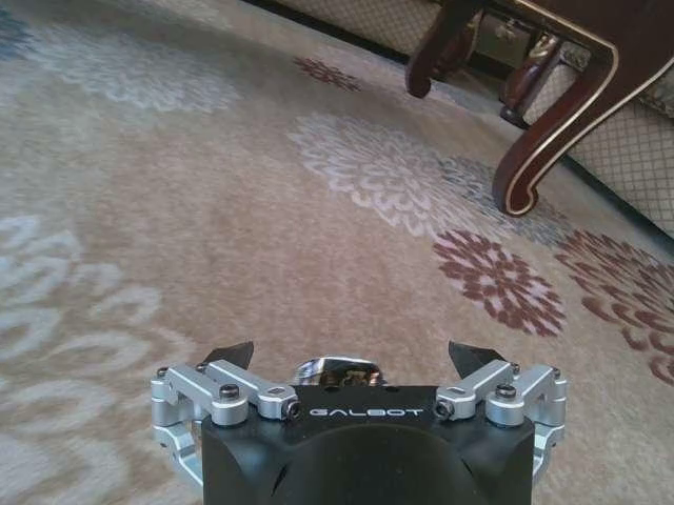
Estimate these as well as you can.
Question: Quick one: depth of the curved table leg seen at (548, 137)? Answer in inches. Number only.
Answer: 28.3

Question: Estimate how far from the lens the spot at (352, 88) is. Answer in inches. Number only.
Answer: 43.7

Question: For the spot at (246, 17) and the spot at (600, 260), whose distance to the camera is larger?
Answer: spot at (246, 17)

Question: need distance the spot at (246, 17) to the curved table leg seen at (548, 137)
Answer in inches. Number only.
Answer: 41.6

Question: Looking at this photo, what's the depth of the spot at (585, 453)? Answer in inches. Number only.
Answer: 15.3

Question: What depth would a depth sensor at the camera report for the spot at (255, 186)? Answer in inches. Number only.
Answer: 21.3

Question: Can you tell how far the spot at (629, 386) is from the camera? Answer in inches. Number only.
Answer: 19.8

Question: Estimate depth: the spot at (408, 249). Answer in inches. Number only.
Answer: 22.1

